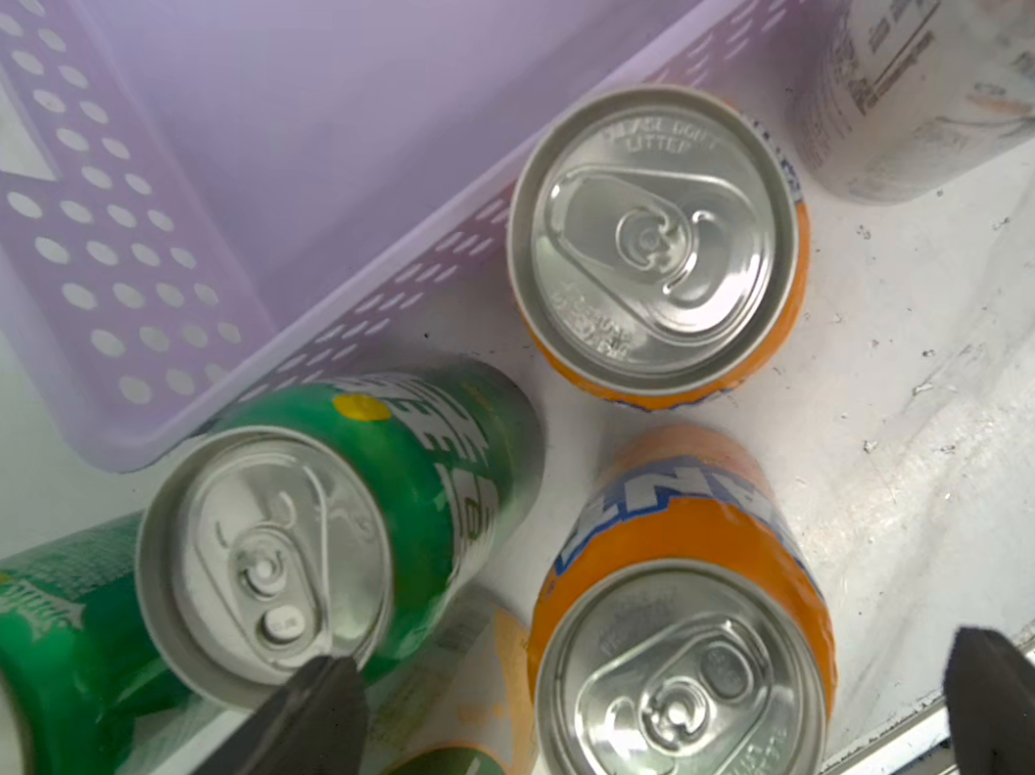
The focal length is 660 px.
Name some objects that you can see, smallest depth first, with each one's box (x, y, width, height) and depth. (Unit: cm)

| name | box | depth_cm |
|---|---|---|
| orange soda can | [507, 85, 303, 325] | 11.8 |
| green soda can | [137, 360, 406, 349] | 13.1 |

